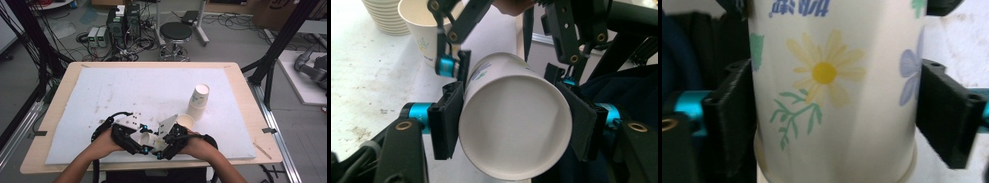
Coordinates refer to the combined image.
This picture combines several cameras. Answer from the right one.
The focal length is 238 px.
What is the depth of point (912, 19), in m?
0.072
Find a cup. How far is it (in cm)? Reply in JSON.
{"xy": [828, 38], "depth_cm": 6.8}
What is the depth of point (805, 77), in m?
0.073
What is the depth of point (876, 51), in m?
0.070
